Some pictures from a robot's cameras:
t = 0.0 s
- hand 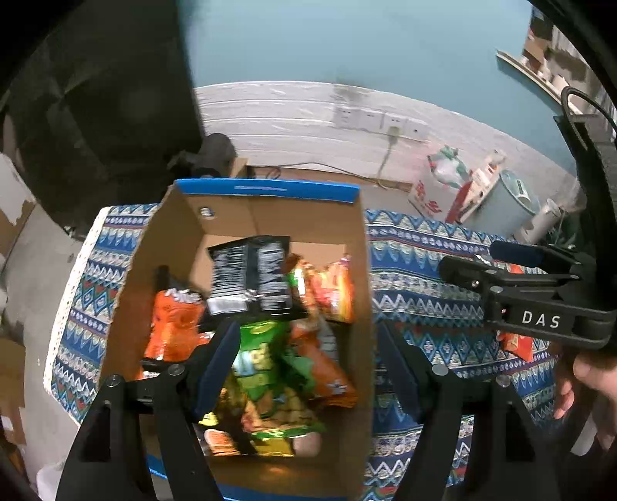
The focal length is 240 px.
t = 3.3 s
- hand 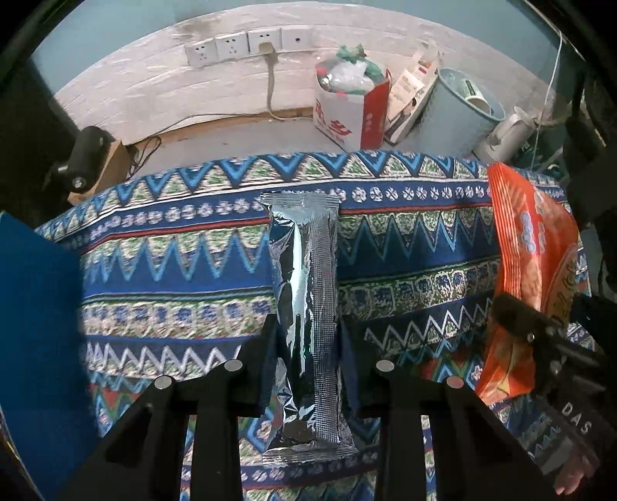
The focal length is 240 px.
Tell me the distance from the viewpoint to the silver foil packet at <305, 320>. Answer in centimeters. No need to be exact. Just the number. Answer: 10
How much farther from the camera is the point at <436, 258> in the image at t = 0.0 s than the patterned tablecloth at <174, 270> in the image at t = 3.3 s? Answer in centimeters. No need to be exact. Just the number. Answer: 18
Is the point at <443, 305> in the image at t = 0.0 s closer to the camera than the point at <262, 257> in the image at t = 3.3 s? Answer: no
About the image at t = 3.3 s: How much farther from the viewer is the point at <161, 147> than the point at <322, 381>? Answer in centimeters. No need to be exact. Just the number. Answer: 56
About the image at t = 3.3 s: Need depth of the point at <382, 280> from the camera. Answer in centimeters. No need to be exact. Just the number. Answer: 17
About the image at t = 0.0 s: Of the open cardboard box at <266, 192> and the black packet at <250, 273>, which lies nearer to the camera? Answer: black packet
